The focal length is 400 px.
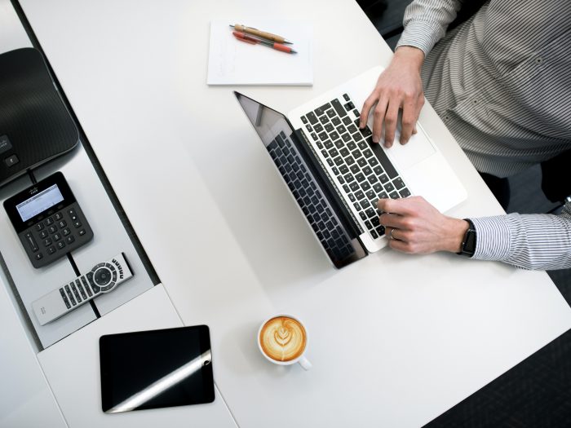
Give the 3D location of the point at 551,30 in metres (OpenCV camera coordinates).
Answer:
(0.52, -0.36, 0.79)

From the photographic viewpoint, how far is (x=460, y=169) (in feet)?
2.71

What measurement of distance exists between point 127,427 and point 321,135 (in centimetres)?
67

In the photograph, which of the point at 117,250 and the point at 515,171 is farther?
the point at 515,171

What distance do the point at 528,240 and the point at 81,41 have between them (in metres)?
1.03

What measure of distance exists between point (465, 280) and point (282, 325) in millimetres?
367

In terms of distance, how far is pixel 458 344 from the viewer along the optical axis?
760mm

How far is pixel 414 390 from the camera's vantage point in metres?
0.75

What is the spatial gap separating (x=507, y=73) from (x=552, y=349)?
3.31ft

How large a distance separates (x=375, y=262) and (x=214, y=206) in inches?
13.5

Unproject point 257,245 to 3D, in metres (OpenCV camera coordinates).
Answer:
(-0.06, 0.06, 0.80)

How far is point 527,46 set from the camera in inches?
32.0

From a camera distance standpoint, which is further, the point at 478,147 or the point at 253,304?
the point at 478,147

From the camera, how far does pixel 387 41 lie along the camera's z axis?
1.42m

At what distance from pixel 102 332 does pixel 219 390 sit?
0.85ft

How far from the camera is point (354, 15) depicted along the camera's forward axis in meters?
0.90

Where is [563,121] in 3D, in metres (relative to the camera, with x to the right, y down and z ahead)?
(0.56, -0.19, 0.81)

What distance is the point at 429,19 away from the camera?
35.7 inches

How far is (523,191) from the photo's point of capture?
4.75 ft

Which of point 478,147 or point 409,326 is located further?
point 478,147

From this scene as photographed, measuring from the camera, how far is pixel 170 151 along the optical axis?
0.85m
